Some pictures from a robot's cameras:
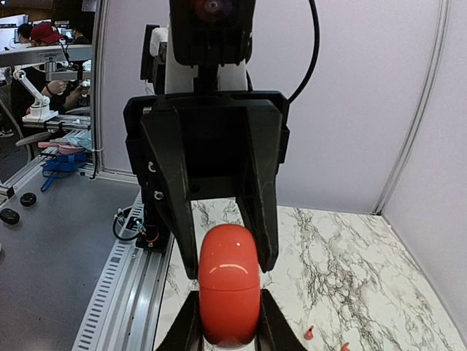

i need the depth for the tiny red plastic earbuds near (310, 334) 14.7 inches
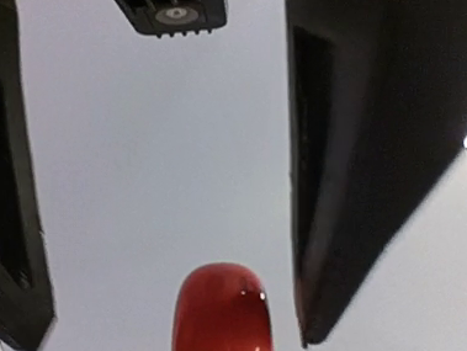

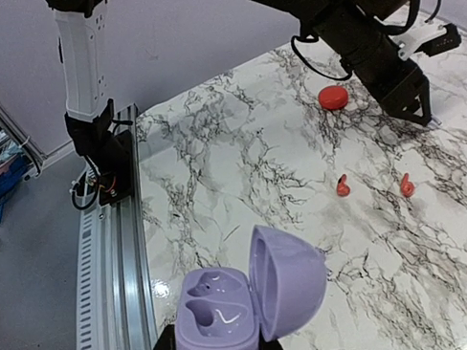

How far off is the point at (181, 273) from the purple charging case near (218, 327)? 13.0 inches
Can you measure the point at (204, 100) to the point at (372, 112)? 13.3 inches
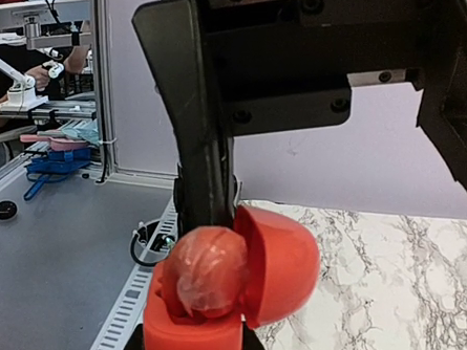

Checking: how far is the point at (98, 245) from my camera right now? 21.8 inches
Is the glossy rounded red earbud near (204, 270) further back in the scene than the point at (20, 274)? no
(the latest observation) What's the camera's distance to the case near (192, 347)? 2.5 inches
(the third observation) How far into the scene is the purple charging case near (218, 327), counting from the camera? 3.1 inches
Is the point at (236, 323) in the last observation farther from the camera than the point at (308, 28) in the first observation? no
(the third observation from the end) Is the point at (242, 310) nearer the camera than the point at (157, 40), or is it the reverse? the point at (242, 310)
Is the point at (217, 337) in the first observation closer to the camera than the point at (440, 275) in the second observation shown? yes
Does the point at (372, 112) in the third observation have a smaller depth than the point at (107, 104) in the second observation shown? yes
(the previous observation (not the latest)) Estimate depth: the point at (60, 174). 27.0 inches
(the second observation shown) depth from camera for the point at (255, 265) 27.4 inches
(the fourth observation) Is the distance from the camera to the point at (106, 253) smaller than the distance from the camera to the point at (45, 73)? yes
